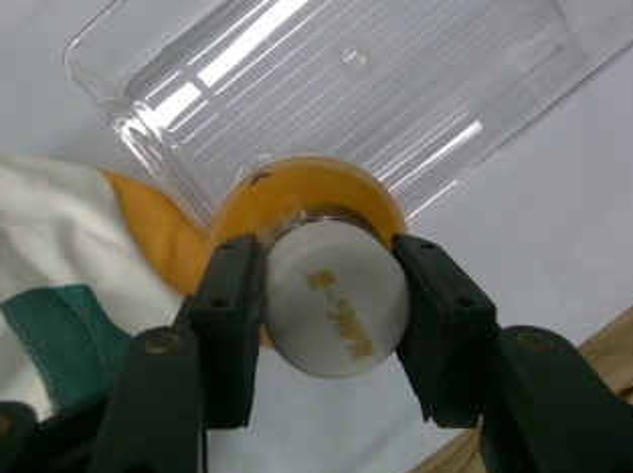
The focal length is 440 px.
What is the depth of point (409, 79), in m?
0.272
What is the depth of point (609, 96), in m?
0.287
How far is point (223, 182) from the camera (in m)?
0.273
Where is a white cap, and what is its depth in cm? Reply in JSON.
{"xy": [334, 277], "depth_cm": 8.6}
